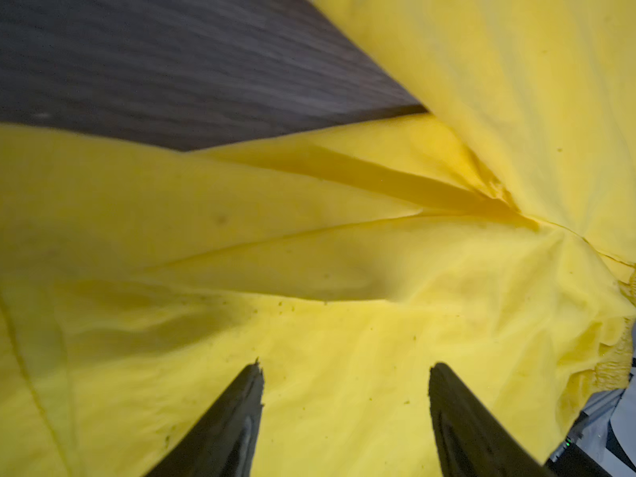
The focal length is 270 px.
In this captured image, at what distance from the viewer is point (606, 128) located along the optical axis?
5.53 inches

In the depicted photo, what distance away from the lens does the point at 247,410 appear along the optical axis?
85 millimetres

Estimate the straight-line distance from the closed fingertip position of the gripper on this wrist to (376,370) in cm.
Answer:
5.7

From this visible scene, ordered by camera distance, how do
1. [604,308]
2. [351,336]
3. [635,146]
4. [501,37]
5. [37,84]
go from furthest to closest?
[604,308] > [635,146] > [351,336] > [501,37] > [37,84]

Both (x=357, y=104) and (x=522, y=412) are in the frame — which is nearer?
(x=357, y=104)

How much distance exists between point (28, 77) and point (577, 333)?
1.237 feet

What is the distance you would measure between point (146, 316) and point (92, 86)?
0.226ft

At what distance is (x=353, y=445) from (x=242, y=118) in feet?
0.564

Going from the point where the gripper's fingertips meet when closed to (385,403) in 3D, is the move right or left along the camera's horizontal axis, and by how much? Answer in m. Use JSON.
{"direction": "right", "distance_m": 0.032}

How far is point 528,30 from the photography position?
9.9 cm

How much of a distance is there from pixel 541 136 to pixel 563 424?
332mm

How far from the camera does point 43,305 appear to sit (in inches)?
3.54

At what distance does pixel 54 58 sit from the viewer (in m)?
0.072

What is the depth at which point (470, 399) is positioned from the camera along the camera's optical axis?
0.072 metres

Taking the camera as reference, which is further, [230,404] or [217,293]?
[217,293]

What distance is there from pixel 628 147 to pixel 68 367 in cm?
31.9

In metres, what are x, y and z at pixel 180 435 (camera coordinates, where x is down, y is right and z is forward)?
(0.079, -0.058, 0.124)

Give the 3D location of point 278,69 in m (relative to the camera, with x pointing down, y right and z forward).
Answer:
(-0.053, -0.013, 0.088)

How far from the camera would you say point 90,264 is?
9.0 centimetres

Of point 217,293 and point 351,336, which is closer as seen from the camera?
point 217,293

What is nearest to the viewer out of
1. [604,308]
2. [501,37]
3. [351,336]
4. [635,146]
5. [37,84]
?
[37,84]

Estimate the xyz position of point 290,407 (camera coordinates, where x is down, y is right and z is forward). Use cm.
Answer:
(7.7, -1.2, 13.6)

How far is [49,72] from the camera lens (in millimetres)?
72

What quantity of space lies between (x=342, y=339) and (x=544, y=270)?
14.3 cm

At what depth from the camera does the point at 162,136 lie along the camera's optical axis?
0.279 feet

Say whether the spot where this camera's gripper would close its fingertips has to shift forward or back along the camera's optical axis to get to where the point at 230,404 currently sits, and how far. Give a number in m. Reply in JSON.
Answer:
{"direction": "back", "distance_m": 0.020}

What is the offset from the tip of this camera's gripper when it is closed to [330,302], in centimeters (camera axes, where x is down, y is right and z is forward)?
(-2.1, -0.2, 2.8)
